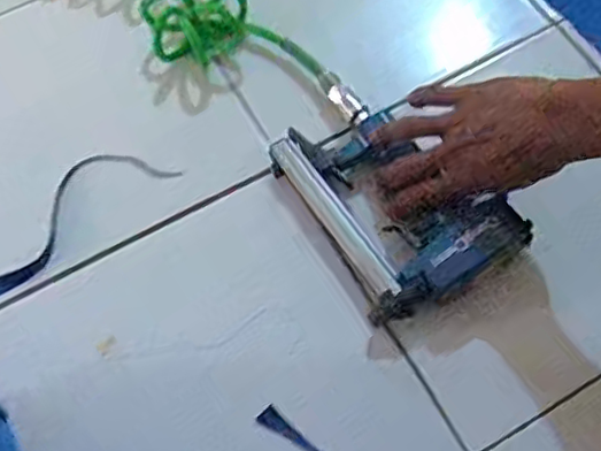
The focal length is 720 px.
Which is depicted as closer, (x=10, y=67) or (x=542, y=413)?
(x=542, y=413)

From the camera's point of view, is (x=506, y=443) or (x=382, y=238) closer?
(x=506, y=443)

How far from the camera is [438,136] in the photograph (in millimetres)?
567

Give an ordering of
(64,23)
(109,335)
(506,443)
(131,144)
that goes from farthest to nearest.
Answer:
(64,23) > (131,144) > (109,335) > (506,443)

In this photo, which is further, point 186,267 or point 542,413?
point 186,267

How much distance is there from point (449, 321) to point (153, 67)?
36.5cm

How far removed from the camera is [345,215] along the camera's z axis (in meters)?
0.585

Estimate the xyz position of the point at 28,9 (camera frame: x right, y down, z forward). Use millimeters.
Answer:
(-264, -211, 760)

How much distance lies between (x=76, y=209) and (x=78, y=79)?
0.147 m

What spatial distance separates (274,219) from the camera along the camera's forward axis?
60.5 centimetres

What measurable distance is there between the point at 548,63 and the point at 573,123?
239 mm

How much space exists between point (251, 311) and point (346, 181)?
0.454 ft

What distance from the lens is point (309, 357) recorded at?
552 millimetres

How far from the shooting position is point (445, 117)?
1.844ft

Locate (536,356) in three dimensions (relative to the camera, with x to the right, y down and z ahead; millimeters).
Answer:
(182, 101, 532)

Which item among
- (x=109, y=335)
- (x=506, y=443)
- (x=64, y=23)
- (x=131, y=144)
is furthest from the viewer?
(x=64, y=23)

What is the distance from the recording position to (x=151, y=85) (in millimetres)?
700

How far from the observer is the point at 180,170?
25.57 inches

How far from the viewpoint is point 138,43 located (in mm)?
721

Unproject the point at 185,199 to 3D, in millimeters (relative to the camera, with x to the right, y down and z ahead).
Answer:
(-97, -22, 638)

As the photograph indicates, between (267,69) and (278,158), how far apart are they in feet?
0.340

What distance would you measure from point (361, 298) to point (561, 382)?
16.8 centimetres

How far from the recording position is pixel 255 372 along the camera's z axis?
0.553 meters
